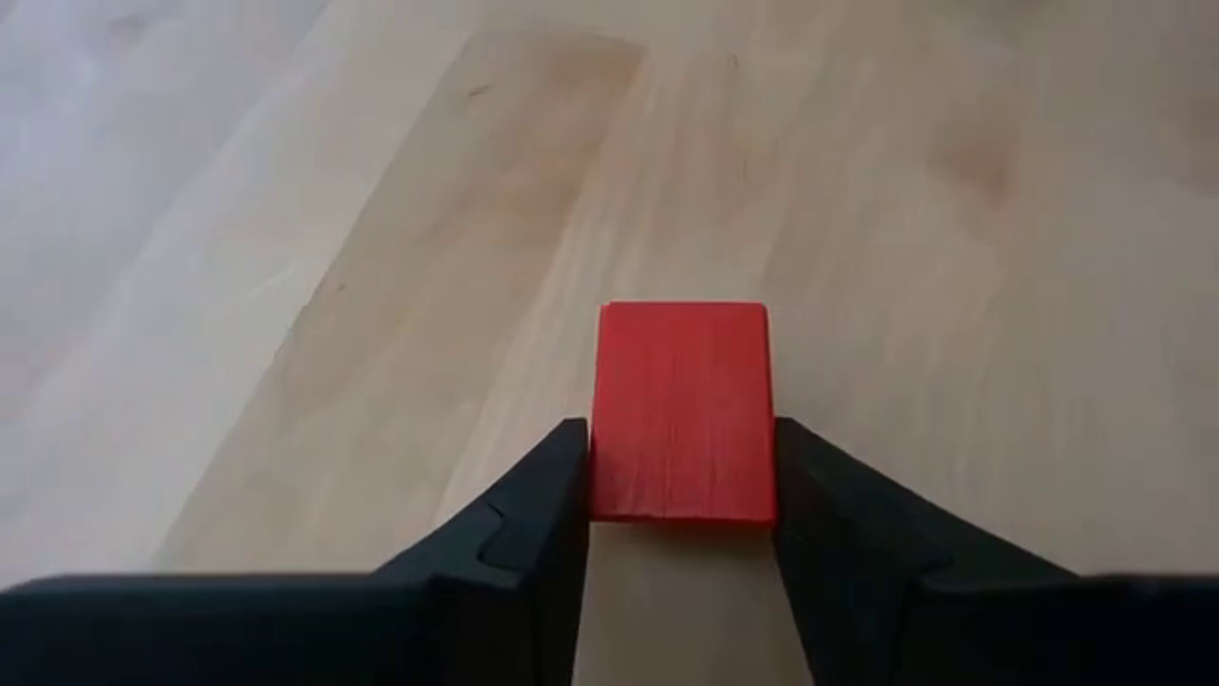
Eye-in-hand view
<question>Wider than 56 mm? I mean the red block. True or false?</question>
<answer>False</answer>
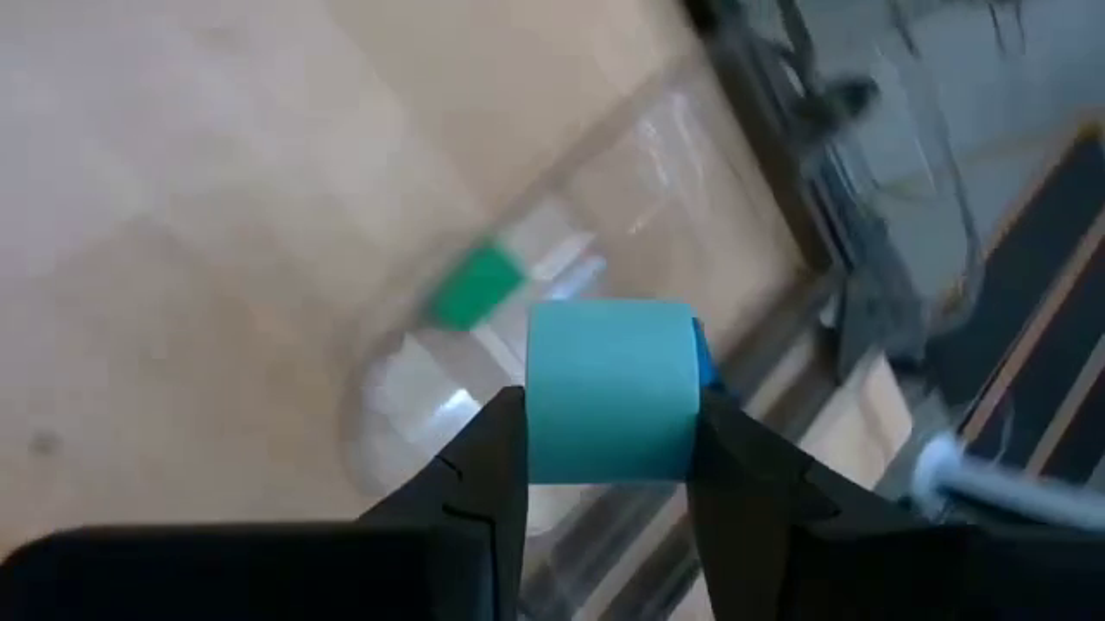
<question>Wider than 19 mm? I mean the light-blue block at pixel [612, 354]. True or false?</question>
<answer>True</answer>
